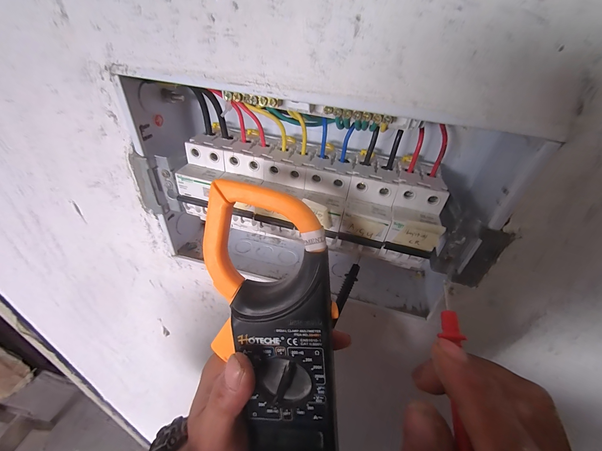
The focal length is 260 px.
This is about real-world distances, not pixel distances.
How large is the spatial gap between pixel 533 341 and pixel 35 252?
59.4 cm

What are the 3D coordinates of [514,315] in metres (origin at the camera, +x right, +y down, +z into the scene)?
(0.181, 0.076, 0.221)

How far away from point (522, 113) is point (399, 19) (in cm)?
8.1

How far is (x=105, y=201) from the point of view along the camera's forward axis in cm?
26.9

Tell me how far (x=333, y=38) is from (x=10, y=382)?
2165mm

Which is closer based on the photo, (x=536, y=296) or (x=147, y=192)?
(x=536, y=296)

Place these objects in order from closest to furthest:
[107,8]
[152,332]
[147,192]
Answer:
[107,8] → [147,192] → [152,332]

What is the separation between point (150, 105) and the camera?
0.222m

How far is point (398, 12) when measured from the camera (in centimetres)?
12.8

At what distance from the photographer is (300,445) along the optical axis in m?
0.190

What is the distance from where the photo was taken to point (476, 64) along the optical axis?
0.131m

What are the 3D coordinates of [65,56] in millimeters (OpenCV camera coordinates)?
(-165, -118, 183)

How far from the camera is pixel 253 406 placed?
18.5 cm

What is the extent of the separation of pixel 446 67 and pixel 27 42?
275mm

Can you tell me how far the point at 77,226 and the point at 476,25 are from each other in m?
0.398

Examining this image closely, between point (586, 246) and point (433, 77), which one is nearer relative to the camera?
point (433, 77)

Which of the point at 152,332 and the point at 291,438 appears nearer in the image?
the point at 291,438

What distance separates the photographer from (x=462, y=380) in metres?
0.111

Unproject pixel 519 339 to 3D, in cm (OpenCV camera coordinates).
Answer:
(19.6, 10.2, 23.3)

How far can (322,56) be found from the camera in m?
0.147

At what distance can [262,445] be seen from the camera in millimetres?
193

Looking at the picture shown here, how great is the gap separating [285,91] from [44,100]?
201mm

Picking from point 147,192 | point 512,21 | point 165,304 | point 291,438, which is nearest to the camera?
point 512,21
